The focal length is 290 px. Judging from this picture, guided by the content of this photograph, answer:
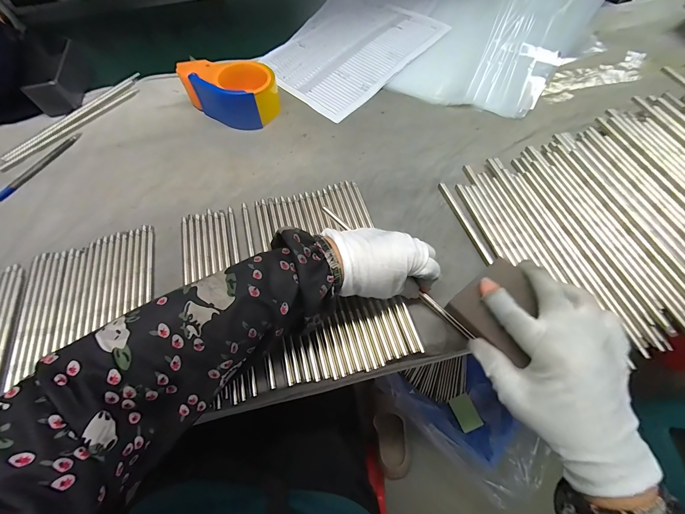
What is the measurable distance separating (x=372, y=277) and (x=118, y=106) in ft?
1.772

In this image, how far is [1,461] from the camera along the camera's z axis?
13.9 cm

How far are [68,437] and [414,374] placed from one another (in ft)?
3.066

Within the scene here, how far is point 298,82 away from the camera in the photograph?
0.489m

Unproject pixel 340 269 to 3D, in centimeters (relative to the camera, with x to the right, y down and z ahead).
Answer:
(-0.2, 1.0, 23.4)

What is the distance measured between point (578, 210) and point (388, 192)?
21.9cm

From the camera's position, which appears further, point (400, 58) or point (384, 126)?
point (400, 58)

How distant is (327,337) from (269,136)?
315 mm

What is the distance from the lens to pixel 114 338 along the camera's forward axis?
17.9cm

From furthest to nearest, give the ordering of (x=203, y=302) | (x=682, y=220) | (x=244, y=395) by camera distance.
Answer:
1. (x=682, y=220)
2. (x=244, y=395)
3. (x=203, y=302)

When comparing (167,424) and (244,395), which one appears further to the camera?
(244,395)

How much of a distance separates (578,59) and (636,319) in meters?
0.443

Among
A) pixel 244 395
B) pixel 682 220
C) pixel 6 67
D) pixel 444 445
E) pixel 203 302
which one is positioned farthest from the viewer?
pixel 444 445

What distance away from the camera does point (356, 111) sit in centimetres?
45.6

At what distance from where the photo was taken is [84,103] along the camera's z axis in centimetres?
48.8

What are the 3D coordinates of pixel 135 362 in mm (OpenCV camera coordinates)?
(-124, 63, 175)

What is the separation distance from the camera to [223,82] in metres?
0.420

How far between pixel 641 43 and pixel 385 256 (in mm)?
655

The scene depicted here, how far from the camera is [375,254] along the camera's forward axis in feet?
0.812

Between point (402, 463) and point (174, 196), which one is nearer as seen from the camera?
point (174, 196)

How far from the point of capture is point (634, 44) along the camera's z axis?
504mm

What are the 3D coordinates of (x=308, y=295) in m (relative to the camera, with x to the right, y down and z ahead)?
(-0.026, 0.029, 0.220)

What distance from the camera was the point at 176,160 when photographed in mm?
419
